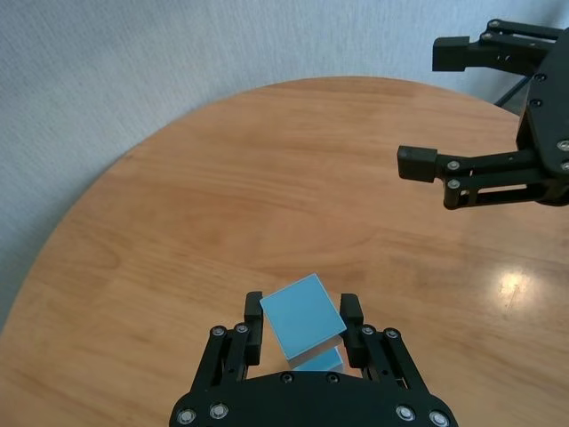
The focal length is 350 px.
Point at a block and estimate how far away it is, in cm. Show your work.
Location: (303, 316)
Opposite edges: (288, 287), (320, 352)
Size in the image = √((320 - 288)² + (352 - 287)²) = 72 px
True size ≈ 3.1 cm
Depth = focal length · true size / size in the image = 350 · 3.1 / 72 = 15.1 cm
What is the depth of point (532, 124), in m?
0.151
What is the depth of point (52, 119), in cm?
38.7
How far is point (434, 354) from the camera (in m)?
0.260
